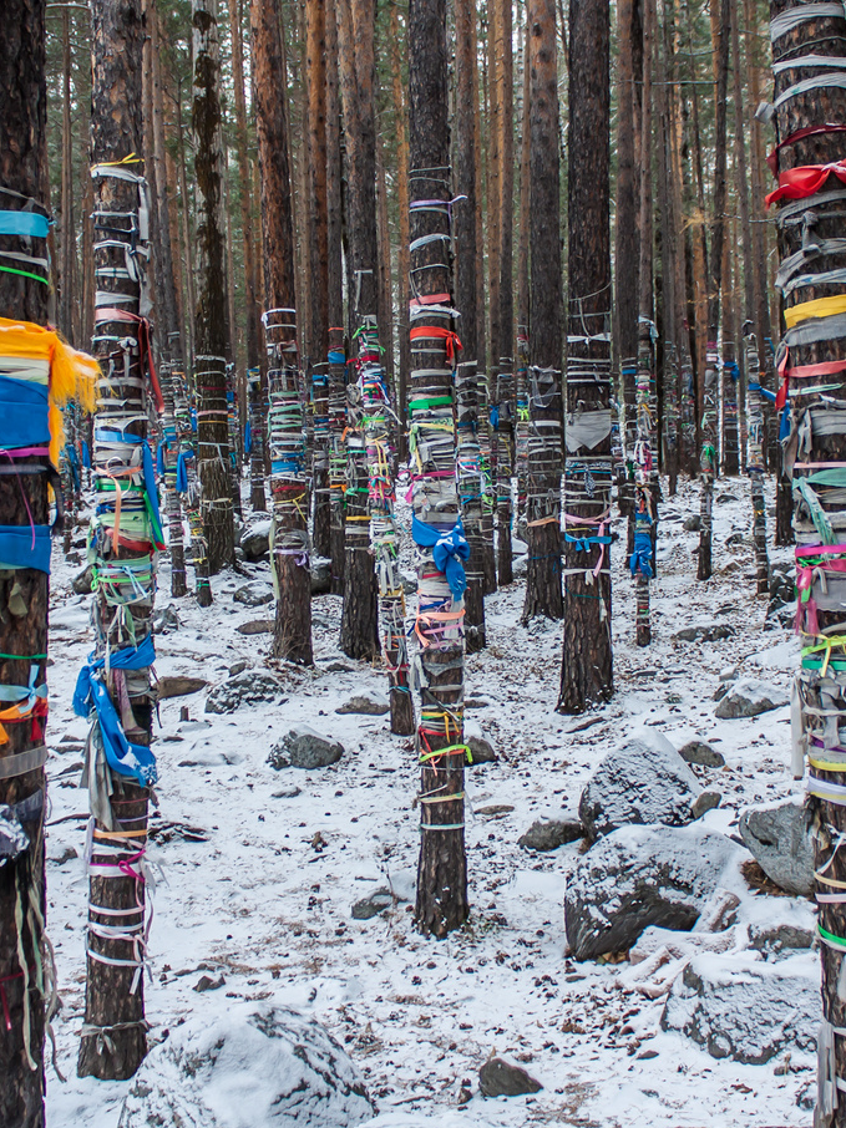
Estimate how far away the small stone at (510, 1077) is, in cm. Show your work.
Edges: (478, 1085), (540, 1082)
Real span ~ 22.9 cm
Apparent span = sqrt((540 - 478)**2 + (1085 - 1082)**2) = 62 px
Focal length ~ 1070 px
Depth = focal length * real span / apparent span = 1070 * 22.9 / 62 = 395.2 cm
